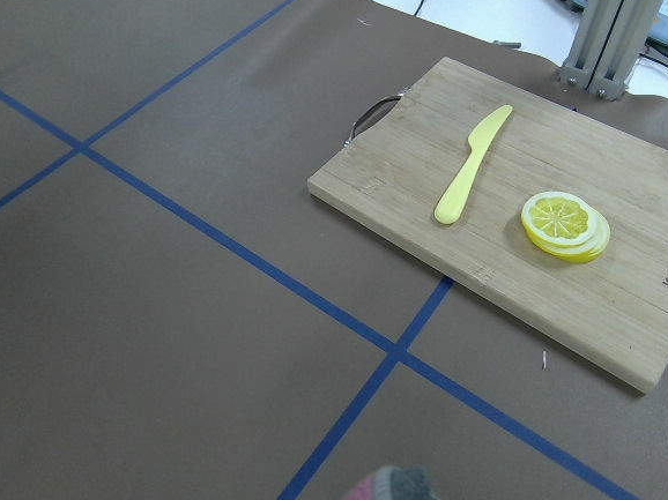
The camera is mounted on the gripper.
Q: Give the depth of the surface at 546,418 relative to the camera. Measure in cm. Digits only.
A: 37.3
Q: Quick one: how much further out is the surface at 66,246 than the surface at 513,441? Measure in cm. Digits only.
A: 12.5
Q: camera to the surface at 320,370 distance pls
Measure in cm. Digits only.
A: 40.5
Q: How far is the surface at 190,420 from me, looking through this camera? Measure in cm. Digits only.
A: 38.8
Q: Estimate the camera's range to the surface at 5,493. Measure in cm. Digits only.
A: 36.6
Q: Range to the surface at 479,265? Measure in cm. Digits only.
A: 43.5
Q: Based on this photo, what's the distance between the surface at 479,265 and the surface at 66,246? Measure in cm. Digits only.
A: 36.5
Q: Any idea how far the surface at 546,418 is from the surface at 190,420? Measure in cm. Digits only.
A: 25.5
